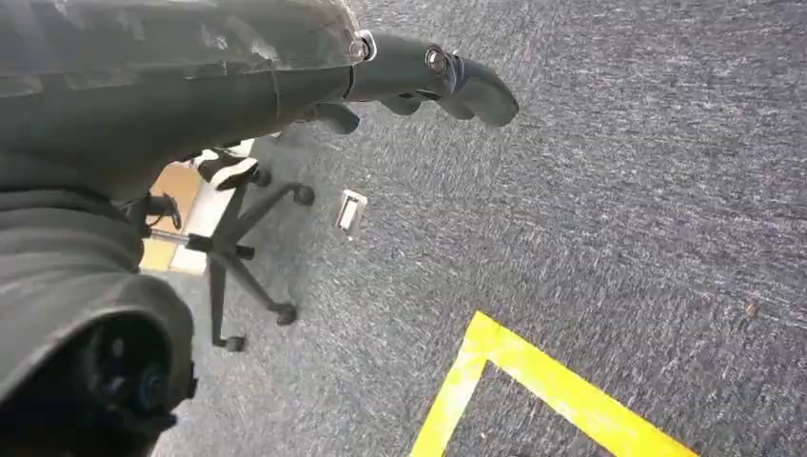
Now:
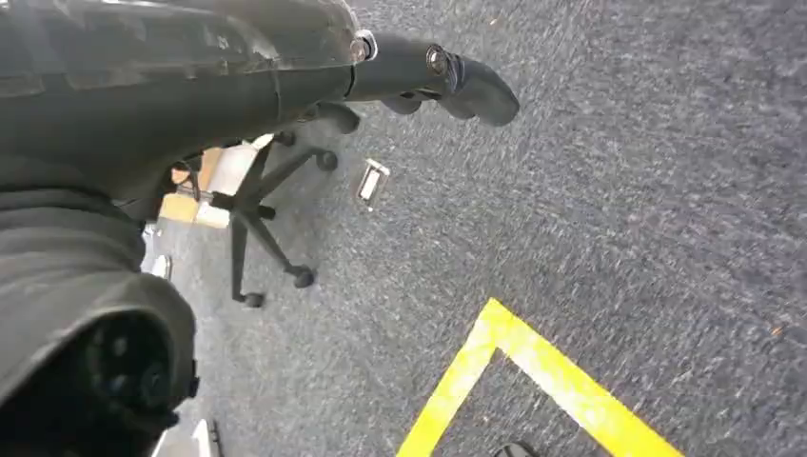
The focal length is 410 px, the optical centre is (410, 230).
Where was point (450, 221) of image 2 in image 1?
[430, 241]
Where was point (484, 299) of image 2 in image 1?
[471, 313]
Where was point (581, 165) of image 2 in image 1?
[551, 173]
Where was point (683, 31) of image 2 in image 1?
[629, 45]
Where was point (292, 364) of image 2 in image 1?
[279, 406]
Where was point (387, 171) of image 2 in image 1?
[365, 200]
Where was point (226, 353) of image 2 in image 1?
[207, 404]
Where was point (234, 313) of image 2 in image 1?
[215, 361]
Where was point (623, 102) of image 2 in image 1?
[583, 112]
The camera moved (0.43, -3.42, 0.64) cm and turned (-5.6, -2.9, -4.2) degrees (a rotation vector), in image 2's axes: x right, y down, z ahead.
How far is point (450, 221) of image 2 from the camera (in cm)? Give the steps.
Match in image 1: (430, 241)
Lens distortion: small
Without the rotation = (430, 241) rotated by (5.6, 2.9, 4.2) degrees = (452, 203)
Disparity in y = 203 - 221 = -18 px
Pixels from centre = 203 - 230 = -27 px
Depth = (focal length * move down - pixels from centre * move ahead) / disparity = (410 * (-3.42) - (-27) * 0.64) / (-18) = (-1402.2 - (-17.28)) / (-18) = -1384.92 / (-18) = 76.9 cm
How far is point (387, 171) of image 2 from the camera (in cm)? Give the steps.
Match in image 1: (365, 200)
Lens distortion: small
Without the rotation = (365, 200) rotated by (5.6, 2.9, 4.2) degrees = (389, 157)
Disparity in y = 157 - 171 = -14 px
Pixels from centre = 157 - 230 = -73 px
Depth = (focal length * move down - pixels from centre * move ahead) / disparity = (410 * (-3.42) - (-73) * 0.64) / (-14) = (-1402.2 - (-46.72)) / (-14) = -1355.48 / (-14) = 96.8 cm
